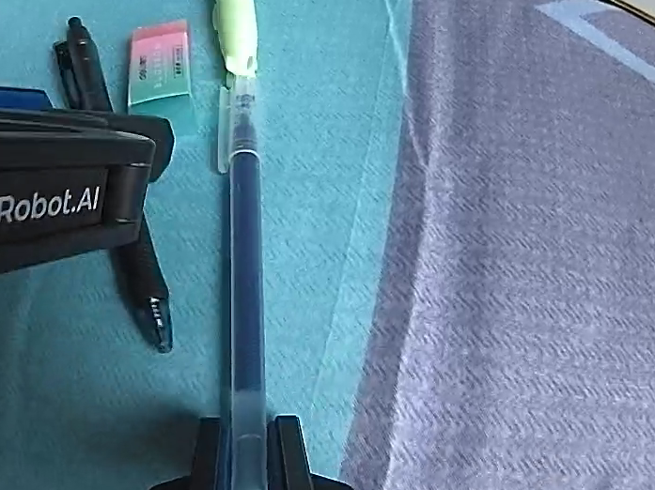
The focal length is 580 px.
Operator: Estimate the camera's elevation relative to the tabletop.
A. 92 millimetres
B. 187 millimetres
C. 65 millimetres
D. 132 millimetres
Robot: D
